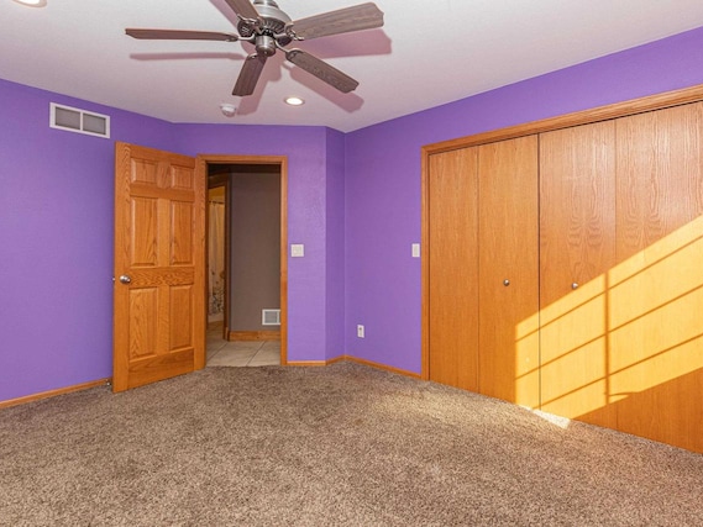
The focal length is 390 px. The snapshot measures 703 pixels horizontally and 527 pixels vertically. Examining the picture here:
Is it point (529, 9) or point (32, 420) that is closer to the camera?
point (529, 9)

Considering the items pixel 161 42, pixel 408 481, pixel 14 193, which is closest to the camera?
pixel 408 481

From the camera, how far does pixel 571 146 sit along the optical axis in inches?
102

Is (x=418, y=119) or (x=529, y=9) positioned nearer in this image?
(x=529, y=9)

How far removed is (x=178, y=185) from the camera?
355cm

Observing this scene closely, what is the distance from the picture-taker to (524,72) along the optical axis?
2.66 metres

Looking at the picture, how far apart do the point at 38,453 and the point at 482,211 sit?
322 cm

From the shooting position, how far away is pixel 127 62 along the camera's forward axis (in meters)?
2.54

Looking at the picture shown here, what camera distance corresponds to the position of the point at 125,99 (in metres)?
3.17

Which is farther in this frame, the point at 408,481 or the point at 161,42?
the point at 161,42

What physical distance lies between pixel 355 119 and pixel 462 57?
134 cm

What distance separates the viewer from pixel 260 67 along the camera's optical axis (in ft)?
6.14

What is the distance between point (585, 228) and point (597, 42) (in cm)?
110

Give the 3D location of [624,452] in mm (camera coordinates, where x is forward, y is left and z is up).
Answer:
(2171, -1527, -1056)

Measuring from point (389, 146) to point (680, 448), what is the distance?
300 centimetres

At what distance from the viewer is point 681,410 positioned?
2.21 metres

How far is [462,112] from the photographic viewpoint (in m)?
3.13

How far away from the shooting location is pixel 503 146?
9.57 ft

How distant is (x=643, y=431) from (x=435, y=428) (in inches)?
48.6

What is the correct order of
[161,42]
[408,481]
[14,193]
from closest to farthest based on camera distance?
1. [408,481]
2. [161,42]
3. [14,193]

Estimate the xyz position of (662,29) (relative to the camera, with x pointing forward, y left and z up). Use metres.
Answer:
(2.13, -1.71, 1.29)

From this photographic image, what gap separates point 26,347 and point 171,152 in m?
1.93

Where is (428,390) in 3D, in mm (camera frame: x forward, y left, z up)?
(3155, -621, -1029)
